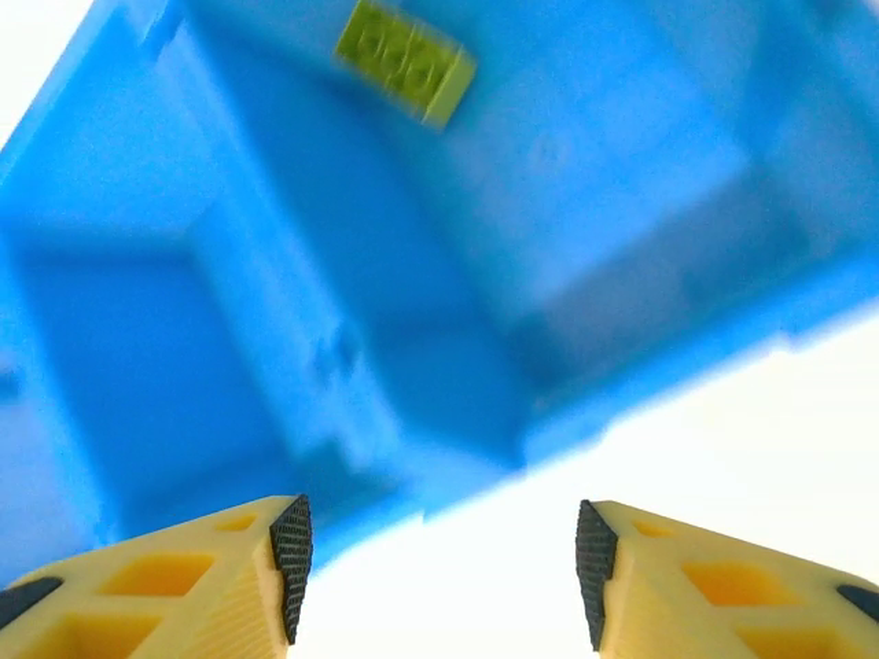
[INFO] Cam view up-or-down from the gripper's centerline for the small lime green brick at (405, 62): up
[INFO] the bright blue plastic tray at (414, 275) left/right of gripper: left
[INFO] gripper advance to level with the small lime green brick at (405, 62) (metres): 0.206
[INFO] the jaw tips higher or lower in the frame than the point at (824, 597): higher
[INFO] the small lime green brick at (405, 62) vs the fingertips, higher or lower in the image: higher
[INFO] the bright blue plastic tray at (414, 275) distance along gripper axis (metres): 0.136
